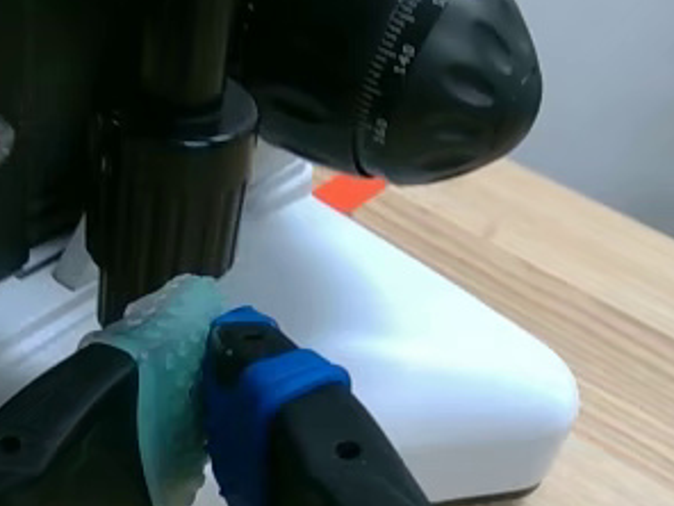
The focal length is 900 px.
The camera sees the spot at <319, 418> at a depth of 10 cm.
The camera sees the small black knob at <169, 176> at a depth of 14 cm.
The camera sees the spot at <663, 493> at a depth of 28 cm.
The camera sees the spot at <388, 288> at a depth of 25 cm.
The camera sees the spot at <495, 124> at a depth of 19 cm.
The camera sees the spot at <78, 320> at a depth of 19 cm.
